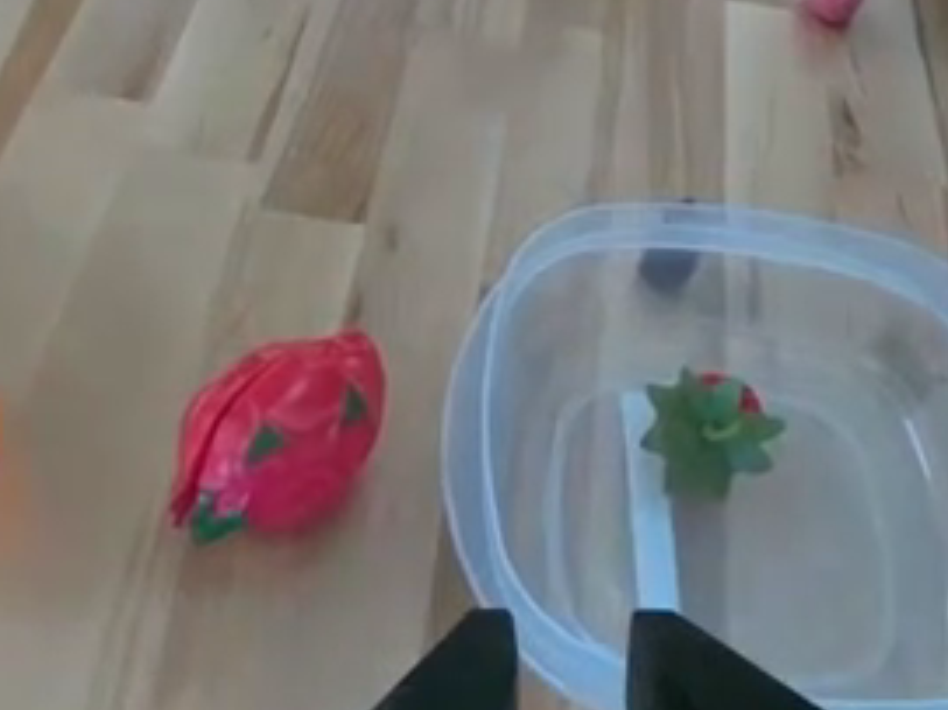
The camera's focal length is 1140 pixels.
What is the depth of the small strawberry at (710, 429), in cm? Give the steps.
Real size ≈ 3.9 cm
Endpoints: (680, 373), (735, 475)
Size in pixels = sqrt((735 - 680)^2 + (475 - 373)^2) = 116 px
Depth = focal length * real size / size in pixels = 1140 * 3.9 / 116 = 38.3 cm
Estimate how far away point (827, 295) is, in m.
0.387
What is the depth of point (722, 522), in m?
0.351
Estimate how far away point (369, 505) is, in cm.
34.1
